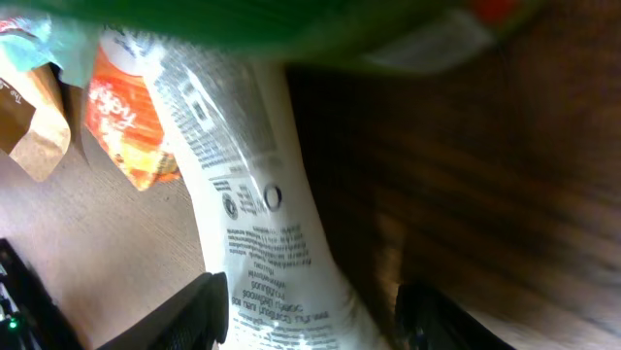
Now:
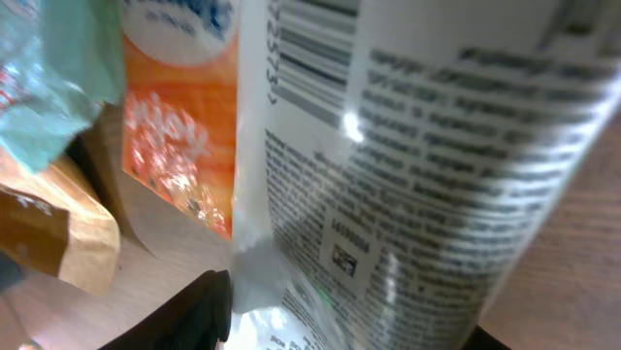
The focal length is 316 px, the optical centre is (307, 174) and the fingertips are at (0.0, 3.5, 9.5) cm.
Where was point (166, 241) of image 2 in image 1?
[102, 162]
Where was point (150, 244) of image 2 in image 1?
[91, 159]
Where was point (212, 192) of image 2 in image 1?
[132, 151]
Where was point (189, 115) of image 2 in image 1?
[126, 101]
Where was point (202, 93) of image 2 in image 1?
[134, 91]
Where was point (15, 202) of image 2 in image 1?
out of view
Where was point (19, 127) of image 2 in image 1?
[17, 43]
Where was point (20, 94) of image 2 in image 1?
[26, 30]
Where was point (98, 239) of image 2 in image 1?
[51, 139]
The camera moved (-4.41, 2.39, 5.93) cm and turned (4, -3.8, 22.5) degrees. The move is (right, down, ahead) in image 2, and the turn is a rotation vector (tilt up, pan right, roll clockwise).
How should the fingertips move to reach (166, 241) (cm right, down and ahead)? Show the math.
In image 1: (102, 162)
Lens distortion: small
Corrected for the turn = (102, 162) rotated by (-4, 3.8, -22.5) degrees = (143, 257)
Disparity in x = 143 − 166 = -23 px
Pixels from centre = 143 − 307 = -164 px
Depth = (focal length × move right − pixels from centre × move ahead) ÷ disparity = (316 × (-4.41) − (-164) × 5.93) ÷ (-23) = (-1393.56 − (-972.52)) ÷ (-23) = -421.04 ÷ (-23) = 18.3 cm
Right of the camera = (x − centre x) × depth ÷ focal length = (166 − 307) × 18.3 ÷ 316 = -8.2 cm
Down from the camera = (y − centre y) × depth ÷ focal length = (241 − 174) × 18.3 ÷ 316 = 3.9 cm
From the fingertips = (right, down, depth) − fingertips = (-8.2, 3.9, 18.3) − (0.0, 3.5, 9.5) = (-8.2, 0.4, 8.8) cm
Between the fingers? no
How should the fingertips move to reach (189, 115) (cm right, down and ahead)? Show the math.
In image 1: (126, 101)
Lens distortion: small
Corrected for the turn = (126, 101) rotated by (-4, 3.8, -22.5) degrees = (144, 193)
Disparity in y = 193 − 115 = 78 px
Pixels from centre = 193 − 174 = 19 px
Depth = (focal length × move down − pixels from centre × move ahead) ÷ disparity = (316 × 2.39 − 19 × 5.93) ÷ 78 = (755.24 − 112.67) ÷ 78 = 642.57 ÷ 78 = 8.2 cm
Right of the camera = (x − centre x) × depth ÷ focal length = (189 − 307) × 8.2 ÷ 316 = -3.1 cm
Down from the camera = (y − centre y) × depth ÷ focal length = (115 − 174) × 8.2 ÷ 316 = -1.5 cm
From the fingertips = (right, down, depth) − fingertips = (-3.1, -1.5, 8.2) − (0.0, 3.5, 9.5) = (-3.1, -5.0, -1.3) cm
Between the fingers? no
